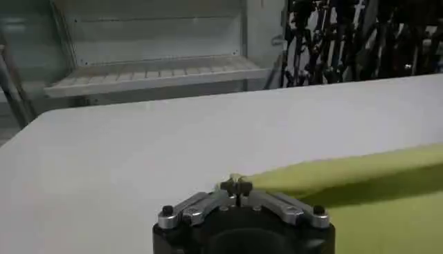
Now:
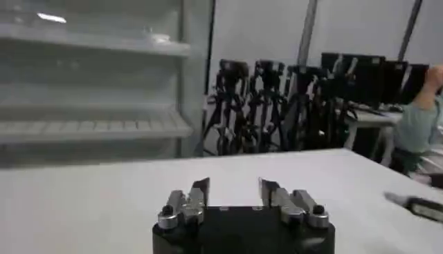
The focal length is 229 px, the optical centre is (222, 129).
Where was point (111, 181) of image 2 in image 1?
[230, 106]
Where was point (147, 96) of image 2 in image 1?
[211, 43]
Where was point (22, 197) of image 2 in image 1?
[163, 119]
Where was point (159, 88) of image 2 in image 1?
[223, 32]
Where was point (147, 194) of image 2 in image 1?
[272, 115]
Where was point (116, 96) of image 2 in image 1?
[183, 45]
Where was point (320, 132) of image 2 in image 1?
[407, 65]
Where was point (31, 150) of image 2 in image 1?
[116, 103]
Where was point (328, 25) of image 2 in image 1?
out of view
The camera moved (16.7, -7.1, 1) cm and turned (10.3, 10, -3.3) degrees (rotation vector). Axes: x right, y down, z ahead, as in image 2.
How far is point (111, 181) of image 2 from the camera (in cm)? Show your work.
Same point in image 1: (230, 106)
Lens distortion: small
Without the rotation = (230, 106) rotated by (-10.3, -10, 3.3) degrees = (190, 147)
Disparity in x = 190 - 111 = 79 px
Pixels from centre = 190 - 222 = -32 px
Depth = (focal length × move right - pixels from centre × move ahead) / disparity = (229 × 16.7 - (-32) × 1) / 79 = (3824.3 - (-32)) / 79 = 3856.3 / 79 = 48.8 cm
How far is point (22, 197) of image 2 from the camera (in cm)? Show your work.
Same point in image 1: (163, 119)
Lens distortion: small
Without the rotation = (163, 119) rotated by (-10.3, -10, 3.3) degrees = (117, 156)
Disparity in x = 117 - 22 = 95 px
Pixels from centre = 117 - 222 = -105 px
Depth = (focal length × move right - pixels from centre × move ahead) / disparity = (229 × 16.7 - (-105) × 1) / 95 = (3824.3 - (-105)) / 95 = 3929.3 / 95 = 41.4 cm
